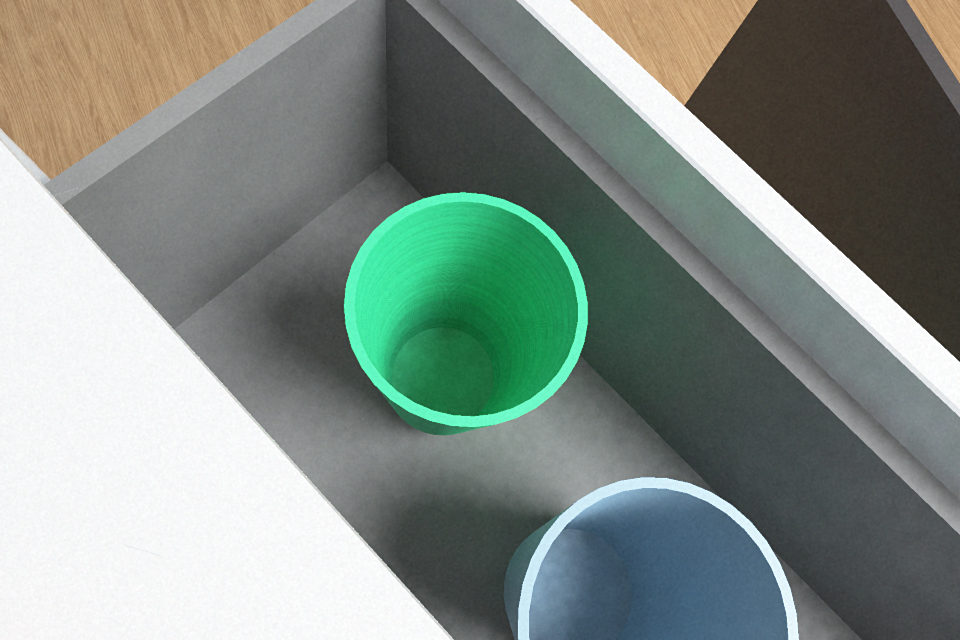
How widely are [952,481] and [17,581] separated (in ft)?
0.752

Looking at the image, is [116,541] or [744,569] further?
[744,569]

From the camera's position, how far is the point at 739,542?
0.708 feet

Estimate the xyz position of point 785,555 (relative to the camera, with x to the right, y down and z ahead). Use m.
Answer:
(0.132, 0.101, 0.308)

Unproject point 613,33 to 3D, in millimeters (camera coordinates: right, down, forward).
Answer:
(342, -734, 1837)

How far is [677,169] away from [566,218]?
5.6cm

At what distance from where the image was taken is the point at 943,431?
190 millimetres

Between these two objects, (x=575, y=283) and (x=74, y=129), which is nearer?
(x=575, y=283)

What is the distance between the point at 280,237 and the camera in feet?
1.050

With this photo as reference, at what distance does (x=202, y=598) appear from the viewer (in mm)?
136

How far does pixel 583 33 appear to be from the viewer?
199 millimetres

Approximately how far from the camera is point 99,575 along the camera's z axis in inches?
5.30

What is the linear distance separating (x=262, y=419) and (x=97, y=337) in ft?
0.536

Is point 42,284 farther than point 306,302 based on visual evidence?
No

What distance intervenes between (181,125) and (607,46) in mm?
125

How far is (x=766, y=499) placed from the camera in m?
0.284

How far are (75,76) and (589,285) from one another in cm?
175.0

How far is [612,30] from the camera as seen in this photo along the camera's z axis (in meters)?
1.839

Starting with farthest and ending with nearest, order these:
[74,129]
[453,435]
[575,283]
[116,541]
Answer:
[74,129] > [453,435] > [575,283] > [116,541]

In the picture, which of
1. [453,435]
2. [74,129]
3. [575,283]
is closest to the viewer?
[575,283]

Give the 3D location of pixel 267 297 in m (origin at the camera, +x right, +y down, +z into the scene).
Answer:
(-0.095, -0.010, 0.319)

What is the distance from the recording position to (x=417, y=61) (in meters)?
0.252

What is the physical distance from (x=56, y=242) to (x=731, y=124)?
948 mm
